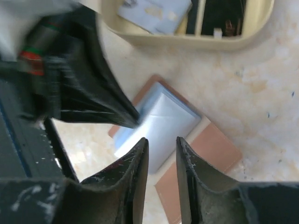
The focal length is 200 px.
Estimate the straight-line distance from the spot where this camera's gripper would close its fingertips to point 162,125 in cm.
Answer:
8.3

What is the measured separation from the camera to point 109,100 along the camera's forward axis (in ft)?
0.620

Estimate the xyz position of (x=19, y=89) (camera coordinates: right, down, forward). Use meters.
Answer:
(-0.093, -0.016, 0.154)

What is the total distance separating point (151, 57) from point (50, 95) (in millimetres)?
142

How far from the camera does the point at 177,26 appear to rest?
0.238 m

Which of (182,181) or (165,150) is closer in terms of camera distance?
(182,181)

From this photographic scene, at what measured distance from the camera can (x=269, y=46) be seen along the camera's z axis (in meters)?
0.218

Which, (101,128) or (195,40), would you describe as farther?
(101,128)

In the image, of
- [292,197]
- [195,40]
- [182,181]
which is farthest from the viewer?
[195,40]

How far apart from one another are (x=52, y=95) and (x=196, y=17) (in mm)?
177

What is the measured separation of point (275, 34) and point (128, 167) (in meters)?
0.227

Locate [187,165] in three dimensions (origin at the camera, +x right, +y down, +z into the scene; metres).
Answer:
(0.017, 0.024, 0.090)

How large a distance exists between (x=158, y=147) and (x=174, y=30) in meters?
0.141

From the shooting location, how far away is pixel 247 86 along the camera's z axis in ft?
0.742

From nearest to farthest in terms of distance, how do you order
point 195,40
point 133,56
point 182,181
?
1. point 182,181
2. point 195,40
3. point 133,56

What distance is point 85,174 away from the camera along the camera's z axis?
0.992 feet

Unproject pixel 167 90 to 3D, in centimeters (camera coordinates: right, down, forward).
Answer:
(2.2, -2.6, 23.7)

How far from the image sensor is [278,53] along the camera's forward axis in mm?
215

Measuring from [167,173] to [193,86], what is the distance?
0.362 feet

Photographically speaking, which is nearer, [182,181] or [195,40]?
[182,181]

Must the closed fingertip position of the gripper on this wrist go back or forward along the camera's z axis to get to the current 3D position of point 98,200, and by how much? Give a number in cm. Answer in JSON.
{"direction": "back", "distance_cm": 10.4}

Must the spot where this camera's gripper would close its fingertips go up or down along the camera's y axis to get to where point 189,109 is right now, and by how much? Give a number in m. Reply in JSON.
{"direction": "up", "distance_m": 0.025}

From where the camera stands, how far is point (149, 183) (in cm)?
26.7

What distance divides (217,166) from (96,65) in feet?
0.548

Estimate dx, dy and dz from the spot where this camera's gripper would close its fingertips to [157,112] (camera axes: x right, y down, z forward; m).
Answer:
(-0.001, -0.021, 0.084)

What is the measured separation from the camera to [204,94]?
0.798 feet

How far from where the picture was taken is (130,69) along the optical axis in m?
0.277
